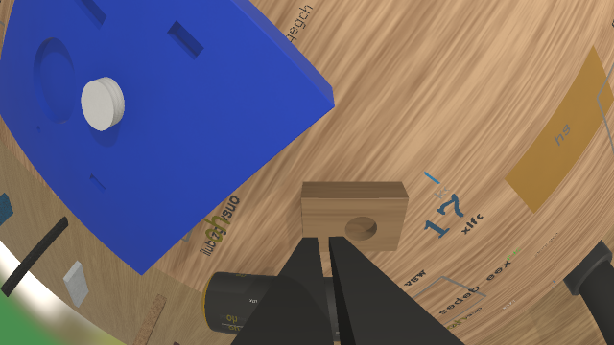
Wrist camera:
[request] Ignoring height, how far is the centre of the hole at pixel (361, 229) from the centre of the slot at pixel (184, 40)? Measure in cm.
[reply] ~13.3cm
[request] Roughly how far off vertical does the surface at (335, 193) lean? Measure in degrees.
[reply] ~0 degrees
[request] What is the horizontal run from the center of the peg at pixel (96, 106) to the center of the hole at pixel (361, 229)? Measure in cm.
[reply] ~15.4cm
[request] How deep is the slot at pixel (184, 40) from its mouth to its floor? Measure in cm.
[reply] ~0.7cm
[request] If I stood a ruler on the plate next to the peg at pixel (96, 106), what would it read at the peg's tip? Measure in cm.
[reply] ~0.8cm
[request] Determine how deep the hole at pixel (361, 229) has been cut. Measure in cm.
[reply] ~0.8cm
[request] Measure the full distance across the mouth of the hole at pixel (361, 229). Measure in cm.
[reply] ~2.0cm
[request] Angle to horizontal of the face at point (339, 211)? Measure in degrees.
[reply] ~0 degrees
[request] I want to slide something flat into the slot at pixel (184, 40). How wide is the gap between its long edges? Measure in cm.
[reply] ~0.7cm
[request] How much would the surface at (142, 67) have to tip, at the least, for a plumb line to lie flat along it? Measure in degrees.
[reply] ~90 degrees
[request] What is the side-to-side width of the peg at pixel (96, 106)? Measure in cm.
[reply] ~2.4cm
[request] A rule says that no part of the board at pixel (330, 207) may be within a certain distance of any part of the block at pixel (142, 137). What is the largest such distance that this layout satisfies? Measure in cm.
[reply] ~3.3cm
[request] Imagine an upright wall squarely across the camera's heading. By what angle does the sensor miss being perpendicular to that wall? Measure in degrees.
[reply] ~29 degrees
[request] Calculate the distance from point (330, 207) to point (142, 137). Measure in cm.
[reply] ~10.5cm
